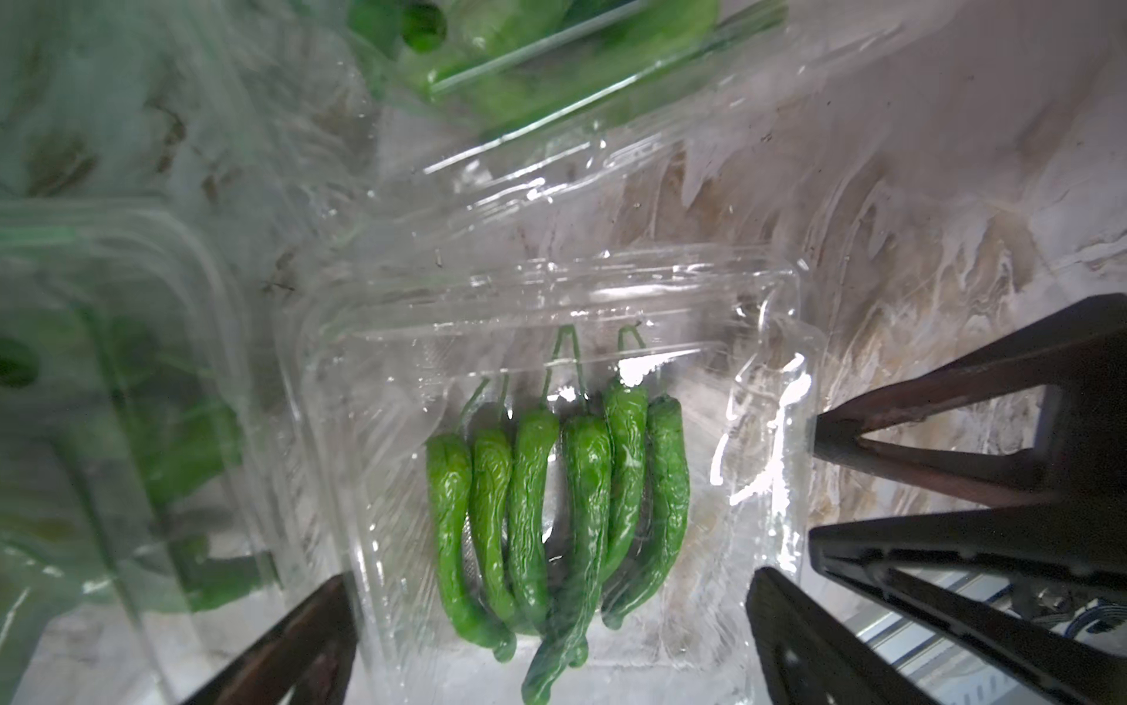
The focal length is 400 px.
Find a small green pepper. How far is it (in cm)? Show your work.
Location: (640, 583)
Endpoints: (634, 608), (680, 410)
Span in the image = √((680 − 634)² + (608 − 410)²) = 203 px
Physical span ≈ 8.4 cm
Distance from the camera = focal length × physical span ÷ span in the image = 400 × 8.4 ÷ 203 = 16.6 cm
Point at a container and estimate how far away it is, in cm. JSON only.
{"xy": [401, 346], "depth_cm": 14.3}
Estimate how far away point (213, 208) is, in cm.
12.3
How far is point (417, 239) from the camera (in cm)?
13.7
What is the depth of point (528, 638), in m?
0.182
